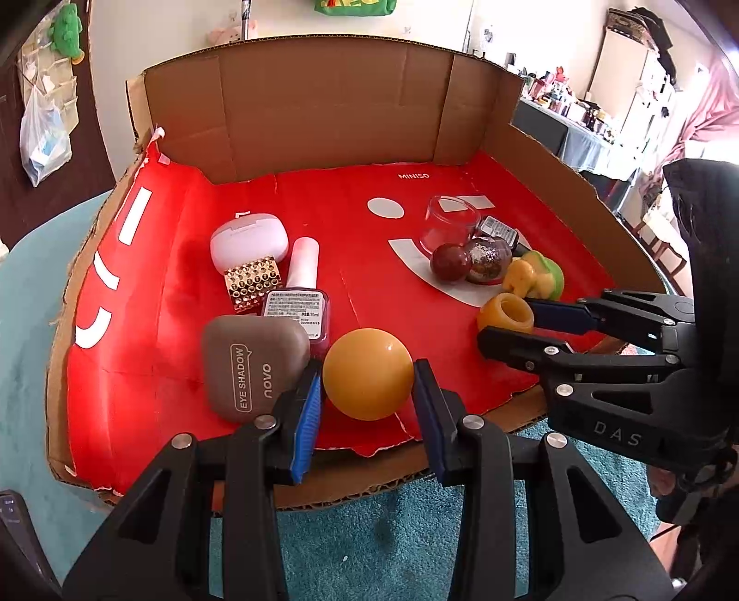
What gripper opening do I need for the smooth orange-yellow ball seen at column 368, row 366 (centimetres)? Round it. 4 cm
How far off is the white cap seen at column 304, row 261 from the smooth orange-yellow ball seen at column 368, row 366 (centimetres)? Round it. 8 cm
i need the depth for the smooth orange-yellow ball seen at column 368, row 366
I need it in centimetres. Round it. 11 cm
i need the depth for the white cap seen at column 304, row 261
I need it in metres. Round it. 0.16 m
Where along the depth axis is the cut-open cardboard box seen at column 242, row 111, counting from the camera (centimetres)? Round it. 19 cm
